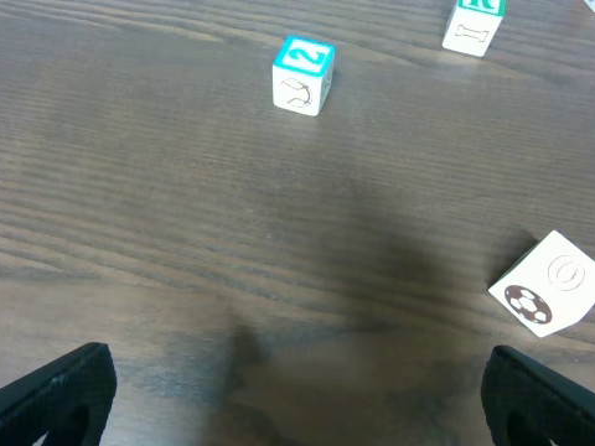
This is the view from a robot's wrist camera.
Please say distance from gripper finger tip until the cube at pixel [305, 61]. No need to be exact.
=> Close to 7 inches.
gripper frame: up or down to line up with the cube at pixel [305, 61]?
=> It's up in the gripper's frame.
